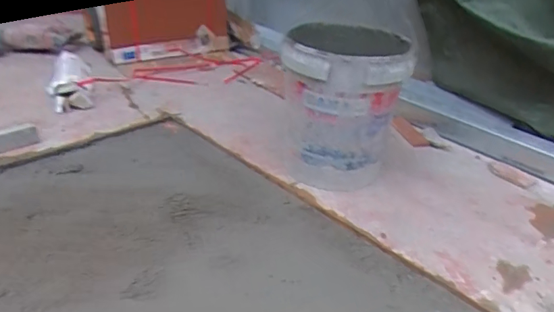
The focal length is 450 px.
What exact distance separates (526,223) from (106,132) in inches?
47.92

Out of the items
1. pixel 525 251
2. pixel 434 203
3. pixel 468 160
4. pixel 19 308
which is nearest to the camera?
pixel 19 308

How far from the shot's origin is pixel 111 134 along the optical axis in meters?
1.449

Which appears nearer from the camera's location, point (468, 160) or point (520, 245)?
point (520, 245)

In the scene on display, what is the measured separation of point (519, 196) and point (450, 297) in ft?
1.615

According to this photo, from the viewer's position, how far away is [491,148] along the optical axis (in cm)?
156.2

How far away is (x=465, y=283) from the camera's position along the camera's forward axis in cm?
90.5

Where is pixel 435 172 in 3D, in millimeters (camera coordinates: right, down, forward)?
(453, 47, 1294)

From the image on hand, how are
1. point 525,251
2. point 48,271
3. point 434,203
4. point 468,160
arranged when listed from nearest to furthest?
point 48,271 → point 525,251 → point 434,203 → point 468,160

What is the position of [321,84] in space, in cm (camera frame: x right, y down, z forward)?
(10.6, -17.0, 107.0)

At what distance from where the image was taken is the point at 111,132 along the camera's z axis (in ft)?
4.801

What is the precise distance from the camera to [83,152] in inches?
52.93

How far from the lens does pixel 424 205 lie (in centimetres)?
110.8

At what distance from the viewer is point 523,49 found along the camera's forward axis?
1.265 meters

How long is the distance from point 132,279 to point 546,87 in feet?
4.104

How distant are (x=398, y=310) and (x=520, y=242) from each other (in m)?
0.398

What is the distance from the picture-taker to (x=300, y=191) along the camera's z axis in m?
1.164

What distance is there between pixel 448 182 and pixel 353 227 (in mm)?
386

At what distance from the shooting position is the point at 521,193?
124.4 cm

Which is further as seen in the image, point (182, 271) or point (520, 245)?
point (520, 245)

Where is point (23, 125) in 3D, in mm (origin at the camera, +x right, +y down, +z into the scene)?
(-760, -92, 1358)

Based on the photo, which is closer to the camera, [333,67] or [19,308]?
[19,308]

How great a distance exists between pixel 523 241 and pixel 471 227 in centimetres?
12.0
